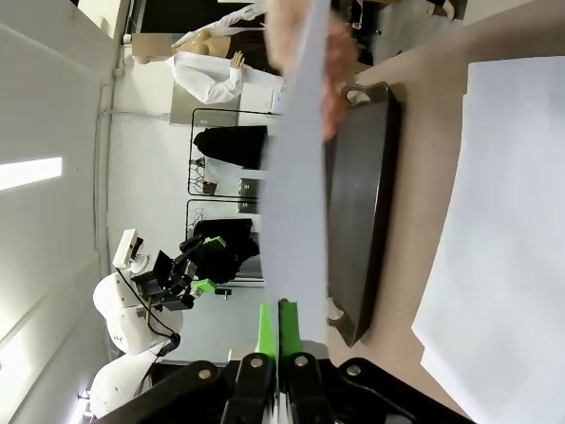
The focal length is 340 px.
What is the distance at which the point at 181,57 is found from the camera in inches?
70.50

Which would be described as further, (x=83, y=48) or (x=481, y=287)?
(x=83, y=48)

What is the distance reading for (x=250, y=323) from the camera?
4908 mm

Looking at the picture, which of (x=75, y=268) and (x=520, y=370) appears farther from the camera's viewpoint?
(x=75, y=268)

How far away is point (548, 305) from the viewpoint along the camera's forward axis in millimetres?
188

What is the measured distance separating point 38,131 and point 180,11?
8.390 ft

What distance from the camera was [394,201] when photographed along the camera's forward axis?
1.476ft

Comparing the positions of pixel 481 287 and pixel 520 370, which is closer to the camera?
pixel 520 370

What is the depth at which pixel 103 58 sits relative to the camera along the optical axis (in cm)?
337.2

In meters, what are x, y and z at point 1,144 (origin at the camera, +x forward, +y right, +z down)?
(1.919, -2.110, -0.522)

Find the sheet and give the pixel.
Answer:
(294, 171)

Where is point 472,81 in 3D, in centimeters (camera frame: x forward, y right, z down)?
(28.5, 18.7, -12.9)

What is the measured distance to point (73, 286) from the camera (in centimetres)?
337.0

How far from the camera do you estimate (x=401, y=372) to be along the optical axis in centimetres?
38.3

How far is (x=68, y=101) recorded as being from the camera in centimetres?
284.9

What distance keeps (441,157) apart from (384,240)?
6.17 inches

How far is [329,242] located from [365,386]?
0.611 metres

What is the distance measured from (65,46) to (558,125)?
3.562 metres
